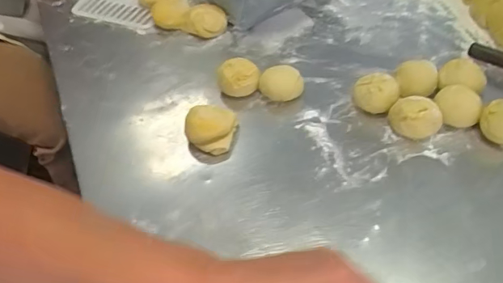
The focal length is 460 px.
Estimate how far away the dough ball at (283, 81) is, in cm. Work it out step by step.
Edge pixels: (258, 83), (304, 84)
Actual size ≈ 5.0 cm
Size in the image = √((304 − 258)² + (84 − 83)²) = 46 px
Depth = focal length × actual size ÷ size in the image = 460 × 5.0 ÷ 46 = 50.0 cm
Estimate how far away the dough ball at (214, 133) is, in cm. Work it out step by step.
Edge pixels: (184, 127), (237, 127)
Actual size ≈ 5.4 cm
Size in the image = 237 − 184 = 53 px
Depth = focal length × actual size ÷ size in the image = 460 × 5.4 ÷ 53 = 46.9 cm
